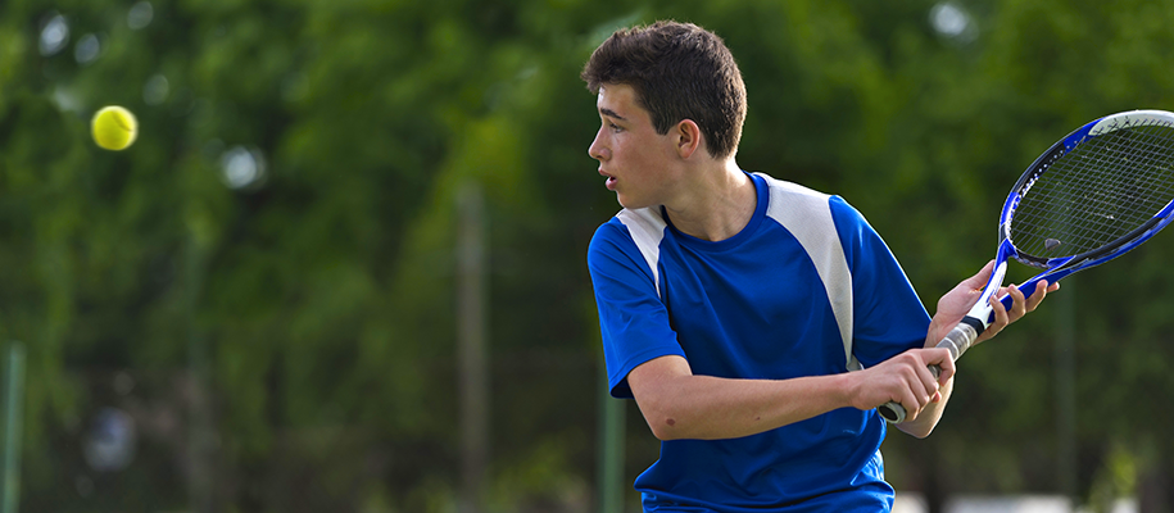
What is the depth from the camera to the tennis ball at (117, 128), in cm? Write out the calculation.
Edge pixels: (90, 128), (138, 128)
Real size parallel to the image plane ≈ 25.6 cm
Size in the image = 138 - 90 = 48 px
Focal length ≈ 2430 px
Distance from the camera = focal length · real size / size in the image = 2430 · 25.6 / 48 = 1296.0 cm
